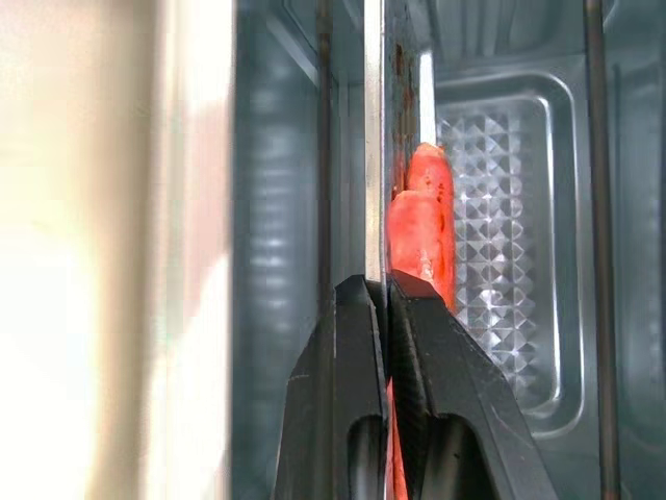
Query: how far away is pixel (445, 472) from the camera in this shot
Measure in m. No need to be exact. Digits only.
Result: 0.06
Query: How far from the camera would you say pixel (32, 451) is, in m? No need to be exact. Digits only.
Result: 0.13
Query: Determine whether pixel (55, 43) is positioned farther from the camera than pixel (372, 401).
Result: Yes.
Query: I'd like the distance from the camera to pixel (51, 159). Measure in m. No need to be exact. Digits only.
Result: 0.14
Query: Estimate the camera's range to pixel (414, 463). Measure in m. No need to be exact. Digits only.
Result: 0.06
